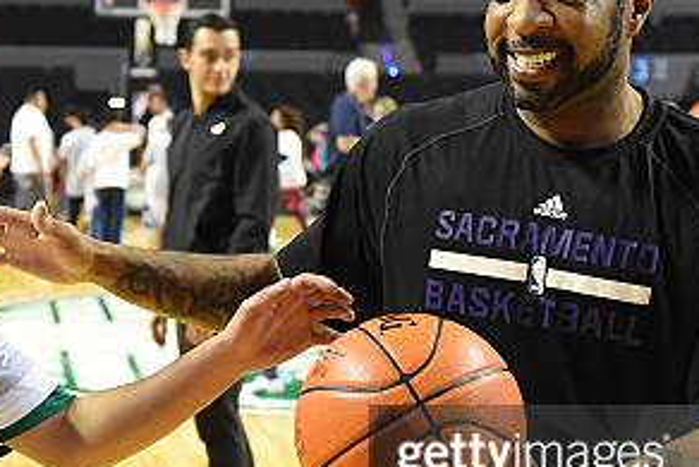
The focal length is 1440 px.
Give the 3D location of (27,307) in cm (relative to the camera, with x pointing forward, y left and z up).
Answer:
(1197, 270, -62)

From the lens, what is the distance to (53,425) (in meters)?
2.36

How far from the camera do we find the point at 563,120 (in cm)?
222

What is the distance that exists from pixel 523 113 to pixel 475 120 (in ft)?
0.27

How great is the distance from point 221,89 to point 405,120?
3.05 m

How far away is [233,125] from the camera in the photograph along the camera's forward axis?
5.33 meters

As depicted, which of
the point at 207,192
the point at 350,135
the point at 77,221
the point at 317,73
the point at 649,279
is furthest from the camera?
the point at 317,73

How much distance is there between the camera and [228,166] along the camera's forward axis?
5.32m

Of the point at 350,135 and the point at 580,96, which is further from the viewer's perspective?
the point at 350,135

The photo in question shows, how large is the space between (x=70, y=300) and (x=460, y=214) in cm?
1069

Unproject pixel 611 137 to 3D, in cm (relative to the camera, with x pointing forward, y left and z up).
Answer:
(221, -39, 14)

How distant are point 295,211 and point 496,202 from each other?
1498 cm

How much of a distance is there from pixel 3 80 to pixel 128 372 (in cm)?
1765

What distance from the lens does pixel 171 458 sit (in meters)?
7.37

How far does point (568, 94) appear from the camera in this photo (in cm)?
214

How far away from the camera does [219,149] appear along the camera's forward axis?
5.32 meters

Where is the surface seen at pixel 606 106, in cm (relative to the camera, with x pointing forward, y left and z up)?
(221, -38, 19)

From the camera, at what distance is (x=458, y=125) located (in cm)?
231

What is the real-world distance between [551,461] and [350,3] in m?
29.8

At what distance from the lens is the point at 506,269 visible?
218 centimetres

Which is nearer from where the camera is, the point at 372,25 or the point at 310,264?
the point at 310,264

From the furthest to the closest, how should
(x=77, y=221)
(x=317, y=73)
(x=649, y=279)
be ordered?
(x=317, y=73) → (x=77, y=221) → (x=649, y=279)

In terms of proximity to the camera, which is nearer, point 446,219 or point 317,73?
point 446,219
